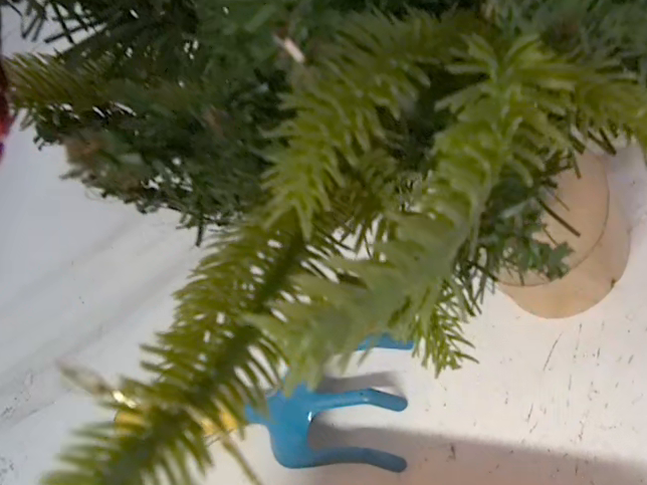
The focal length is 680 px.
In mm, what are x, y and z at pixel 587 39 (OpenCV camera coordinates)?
(59, -42, 150)

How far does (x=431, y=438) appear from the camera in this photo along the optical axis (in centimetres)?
37.4

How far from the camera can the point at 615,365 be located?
0.324 m

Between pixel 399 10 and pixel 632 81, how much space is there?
5.6cm

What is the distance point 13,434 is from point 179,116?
510 mm

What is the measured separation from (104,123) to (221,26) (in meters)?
0.035

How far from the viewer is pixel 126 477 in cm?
9.8

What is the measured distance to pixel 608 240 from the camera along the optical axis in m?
0.319

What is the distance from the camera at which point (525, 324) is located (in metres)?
0.364

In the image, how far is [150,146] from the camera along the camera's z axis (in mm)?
166

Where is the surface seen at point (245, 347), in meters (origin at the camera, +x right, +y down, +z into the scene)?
(-0.011, 0.016, 0.115)

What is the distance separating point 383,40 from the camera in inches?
5.80

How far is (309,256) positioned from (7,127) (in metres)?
0.076

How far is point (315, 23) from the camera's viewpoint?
0.145 metres

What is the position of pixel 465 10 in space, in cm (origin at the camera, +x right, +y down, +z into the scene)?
(3.3, -4.8, 15.9)

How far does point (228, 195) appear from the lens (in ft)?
0.546

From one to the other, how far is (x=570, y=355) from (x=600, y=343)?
1.7cm
